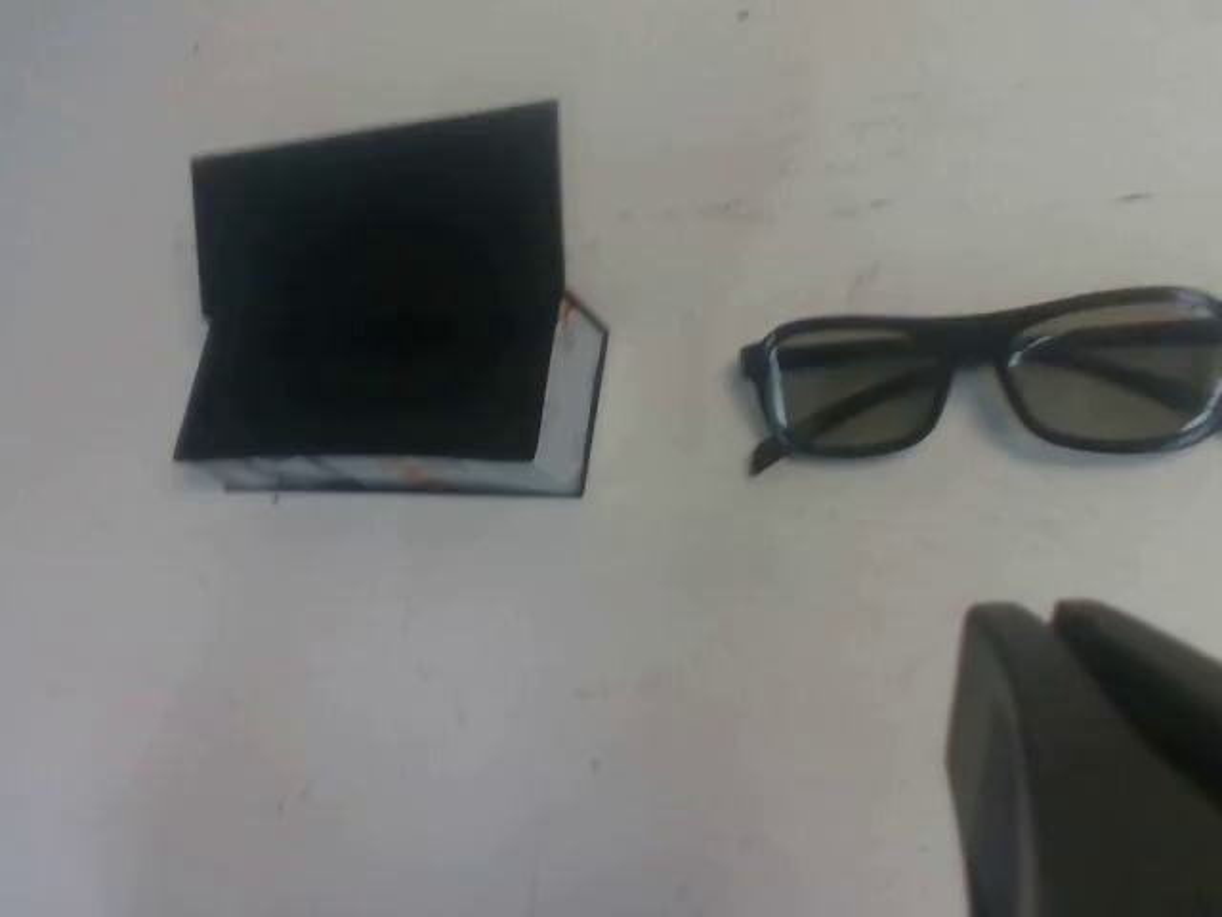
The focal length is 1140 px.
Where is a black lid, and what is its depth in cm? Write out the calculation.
Pixel: (384, 266)
Opposite edges: (369, 132), (369, 453)
Span in pixels = 453 - 132 = 321 px
Physical span ≈ 12.3 cm
Distance from the camera = focal length * physical span / span in pixels = 1140 * 12.3 / 321 = 43.7 cm
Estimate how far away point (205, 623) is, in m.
0.455
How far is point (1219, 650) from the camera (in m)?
0.304
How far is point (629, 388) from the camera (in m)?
0.409
